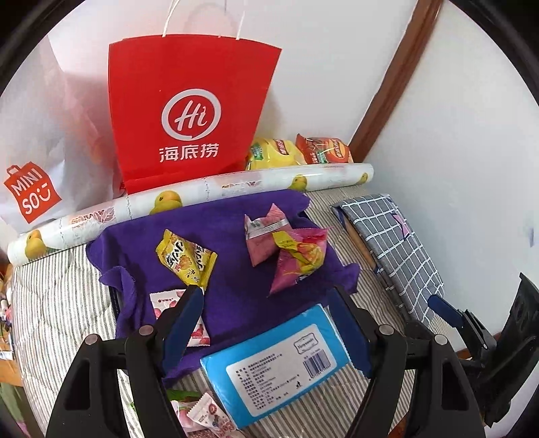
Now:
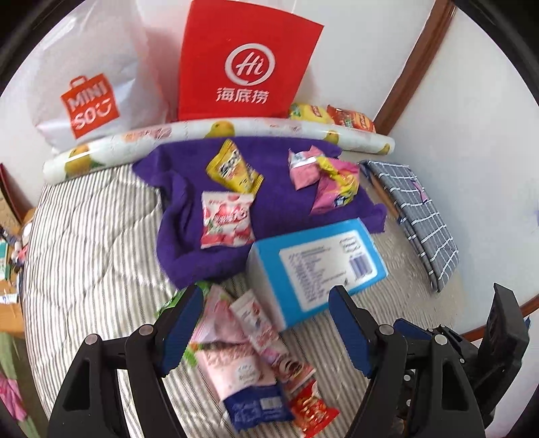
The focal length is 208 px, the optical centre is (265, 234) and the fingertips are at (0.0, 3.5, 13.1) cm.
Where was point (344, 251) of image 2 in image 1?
[298, 353]
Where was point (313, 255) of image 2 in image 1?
[263, 366]
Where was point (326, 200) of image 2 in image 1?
[286, 280]
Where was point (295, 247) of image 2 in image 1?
[243, 361]
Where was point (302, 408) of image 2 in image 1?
out of view
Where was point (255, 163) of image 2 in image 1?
[207, 238]
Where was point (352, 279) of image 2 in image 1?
[305, 380]
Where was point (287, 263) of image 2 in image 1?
[235, 379]
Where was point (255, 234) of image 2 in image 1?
[208, 331]
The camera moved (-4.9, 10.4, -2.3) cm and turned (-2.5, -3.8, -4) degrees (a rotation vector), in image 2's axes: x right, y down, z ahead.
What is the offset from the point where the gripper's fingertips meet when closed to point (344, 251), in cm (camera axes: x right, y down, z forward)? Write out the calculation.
Same point in image 1: (298, 353)
Lens distortion: too large to triangulate
Estimated depth ~ 22.3 cm
Right of the camera ~ 9.0 cm
Down from the camera ~ 2.0 cm
Offset = (right, down, depth) - fingertips = (9.0, 2.0, 22.3) - (0.0, 3.5, 13.1) = (9.0, -1.5, 9.2) cm
Between the fingers? no
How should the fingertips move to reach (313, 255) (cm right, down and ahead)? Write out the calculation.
Same point in image 1: (263, 366)
Lens distortion: too large to triangulate
Estimated depth ~ 20.9 cm
Right of the camera = (x - centre x) * depth / focal length = (313 - 265) * 20.9 / 208 = 4.8 cm
Down from the camera = (y - centre y) * depth / focal length = (255 - 234) * 20.9 / 208 = 2.1 cm
Offset = (right, down, depth) - fingertips = (4.8, 2.1, 20.9) - (0.0, 3.5, 13.1) = (4.8, -1.4, 7.8) cm
Between the fingers? no
